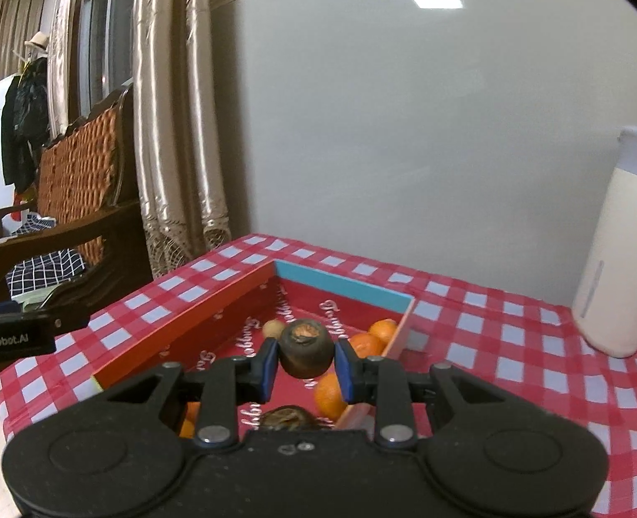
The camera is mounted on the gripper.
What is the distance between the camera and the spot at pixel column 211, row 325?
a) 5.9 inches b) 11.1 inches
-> b) 11.1 inches
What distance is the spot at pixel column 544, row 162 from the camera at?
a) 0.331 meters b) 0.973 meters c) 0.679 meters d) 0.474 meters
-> a) 0.331 meters
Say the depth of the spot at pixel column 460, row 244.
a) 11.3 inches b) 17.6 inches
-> b) 17.6 inches
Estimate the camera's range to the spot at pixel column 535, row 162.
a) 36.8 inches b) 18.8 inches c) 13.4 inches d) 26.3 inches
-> c) 13.4 inches
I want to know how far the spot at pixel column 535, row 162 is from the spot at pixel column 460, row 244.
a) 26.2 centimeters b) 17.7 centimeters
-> b) 17.7 centimeters
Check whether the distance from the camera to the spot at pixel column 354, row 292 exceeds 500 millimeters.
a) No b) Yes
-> a) No
